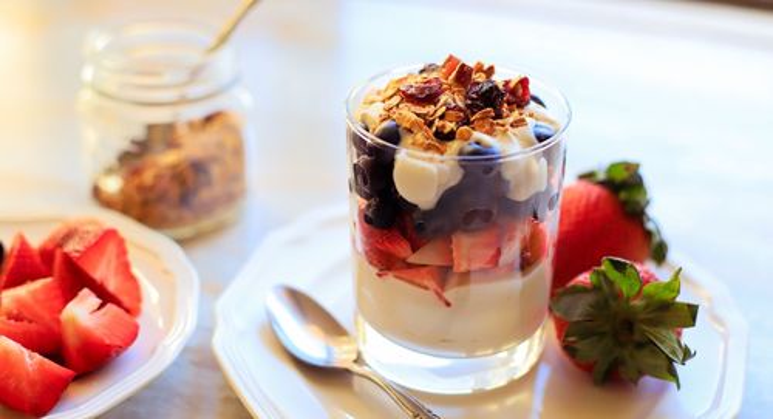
Give me the longest visible dimension of the sliced strawberry on plate seen at x=104, y=265.
4 centimetres

the glass jar broader than 9 centimetres
nope

Does the whole strawberry seen at x=623, y=322 measure less than 7 centimetres from side to side?
yep

how big is the clear drinking glass lengthwise
10 centimetres

To pick up the clear drinking glass, how wide is it across?
6 centimetres

Please identify which of the glass jar and the clear drinking glass is nearest the camera.
the clear drinking glass

